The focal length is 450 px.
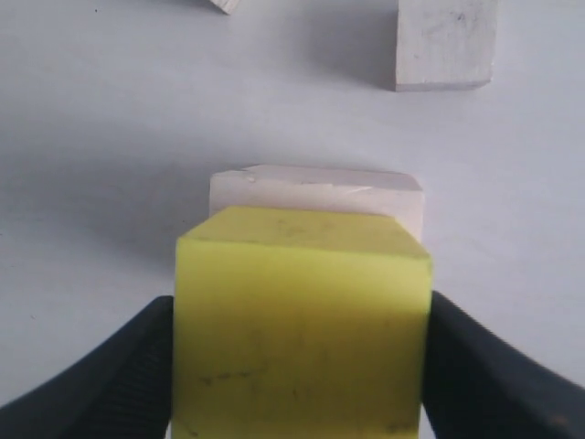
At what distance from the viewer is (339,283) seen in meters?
0.100

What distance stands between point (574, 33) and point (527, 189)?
0.075 m

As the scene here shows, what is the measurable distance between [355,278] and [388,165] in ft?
0.483

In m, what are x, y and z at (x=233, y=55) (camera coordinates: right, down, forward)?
(-0.032, -0.081, 0.250)

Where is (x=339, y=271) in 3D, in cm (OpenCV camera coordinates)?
(1.1, 1.5, 10.0)

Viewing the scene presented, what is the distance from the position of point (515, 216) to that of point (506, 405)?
0.168m

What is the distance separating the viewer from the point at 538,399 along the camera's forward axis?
0.071 m

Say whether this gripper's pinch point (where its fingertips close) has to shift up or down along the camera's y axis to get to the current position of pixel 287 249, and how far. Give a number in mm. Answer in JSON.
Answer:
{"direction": "up", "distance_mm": 23}

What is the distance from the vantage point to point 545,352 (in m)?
0.232

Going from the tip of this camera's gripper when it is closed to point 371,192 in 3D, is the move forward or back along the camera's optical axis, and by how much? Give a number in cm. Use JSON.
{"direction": "forward", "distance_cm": 4.2}

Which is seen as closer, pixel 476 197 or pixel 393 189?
pixel 393 189

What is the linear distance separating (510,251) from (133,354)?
197 mm

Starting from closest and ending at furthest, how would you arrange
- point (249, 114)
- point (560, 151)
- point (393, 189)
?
point (393, 189), point (560, 151), point (249, 114)

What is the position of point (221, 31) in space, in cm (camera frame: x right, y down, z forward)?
(-3.8, -9.4, 25.0)

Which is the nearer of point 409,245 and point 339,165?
point 409,245

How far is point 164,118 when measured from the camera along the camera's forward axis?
0.264 metres

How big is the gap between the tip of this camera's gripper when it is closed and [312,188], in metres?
0.062

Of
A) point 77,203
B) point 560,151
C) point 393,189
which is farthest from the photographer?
point 77,203

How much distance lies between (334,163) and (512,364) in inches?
6.72

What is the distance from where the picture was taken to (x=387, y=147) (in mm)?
237

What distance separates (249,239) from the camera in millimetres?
105

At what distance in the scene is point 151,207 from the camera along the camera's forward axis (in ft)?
0.895

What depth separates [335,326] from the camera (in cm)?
10.1

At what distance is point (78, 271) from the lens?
290mm

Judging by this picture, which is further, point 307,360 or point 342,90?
point 342,90

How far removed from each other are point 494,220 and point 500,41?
0.087 metres

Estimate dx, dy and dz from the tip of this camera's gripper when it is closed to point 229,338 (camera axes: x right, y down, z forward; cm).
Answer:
(-1.5, -0.3, -1.8)
